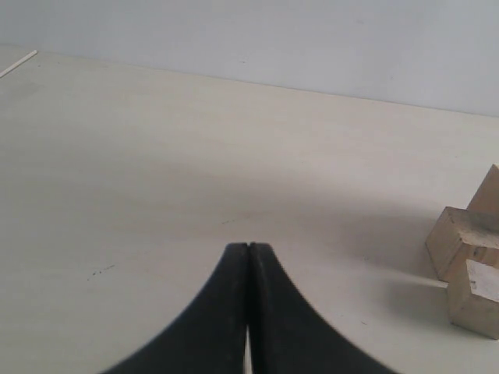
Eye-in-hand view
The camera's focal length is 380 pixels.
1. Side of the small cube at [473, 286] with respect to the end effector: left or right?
right
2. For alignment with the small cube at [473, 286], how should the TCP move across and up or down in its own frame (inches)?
right by 6.8in, then down by 4.7in
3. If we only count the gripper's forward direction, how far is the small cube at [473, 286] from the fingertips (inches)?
5.9in
